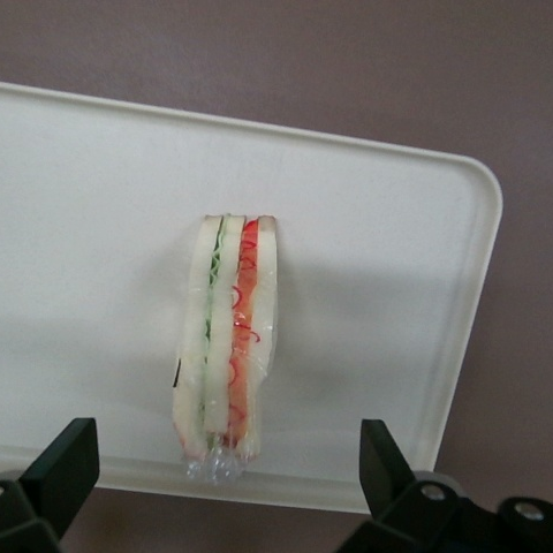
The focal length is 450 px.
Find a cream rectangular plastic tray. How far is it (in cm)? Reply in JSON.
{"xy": [32, 230], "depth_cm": 28.7}
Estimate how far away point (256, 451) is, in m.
0.216
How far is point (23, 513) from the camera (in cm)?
9.9
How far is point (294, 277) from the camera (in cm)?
29.9
